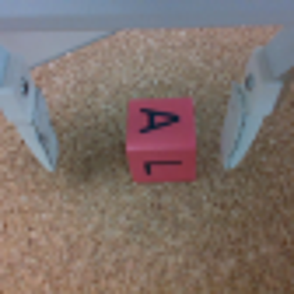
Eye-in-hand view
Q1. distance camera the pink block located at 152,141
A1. It's about 183 millimeters away.

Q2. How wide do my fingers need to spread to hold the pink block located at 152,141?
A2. Just about 33 millimeters.

